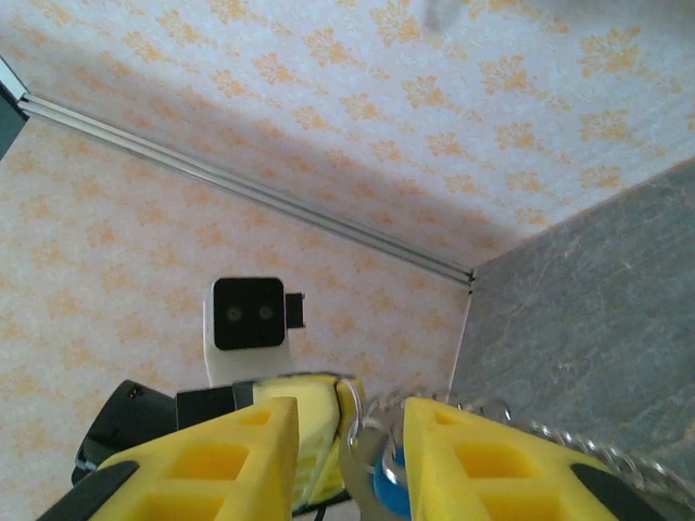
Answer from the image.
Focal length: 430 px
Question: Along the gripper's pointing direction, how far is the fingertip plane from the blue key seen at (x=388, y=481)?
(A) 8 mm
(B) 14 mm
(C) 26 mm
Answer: (C) 26 mm

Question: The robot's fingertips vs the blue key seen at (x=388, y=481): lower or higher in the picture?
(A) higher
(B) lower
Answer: (A) higher

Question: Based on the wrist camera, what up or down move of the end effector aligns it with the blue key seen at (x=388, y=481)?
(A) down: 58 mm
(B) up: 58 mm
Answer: (A) down: 58 mm

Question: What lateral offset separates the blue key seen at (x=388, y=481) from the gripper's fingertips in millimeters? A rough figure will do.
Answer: Right: 12 mm

